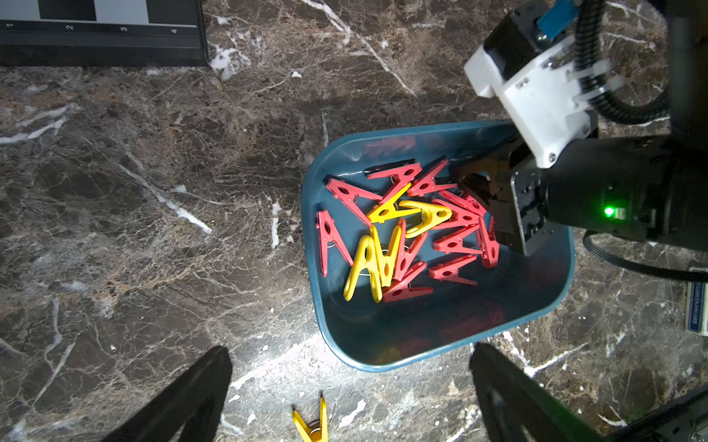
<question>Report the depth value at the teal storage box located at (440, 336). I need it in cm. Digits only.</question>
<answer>20.2</answer>
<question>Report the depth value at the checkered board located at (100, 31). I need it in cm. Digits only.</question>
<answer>17.5</answer>
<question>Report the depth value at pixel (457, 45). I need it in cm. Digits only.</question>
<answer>28.6</answer>
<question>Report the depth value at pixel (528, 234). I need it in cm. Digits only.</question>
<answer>17.9</answer>
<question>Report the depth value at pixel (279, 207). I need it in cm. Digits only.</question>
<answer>23.0</answer>
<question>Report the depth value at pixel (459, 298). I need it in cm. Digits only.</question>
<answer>25.4</answer>
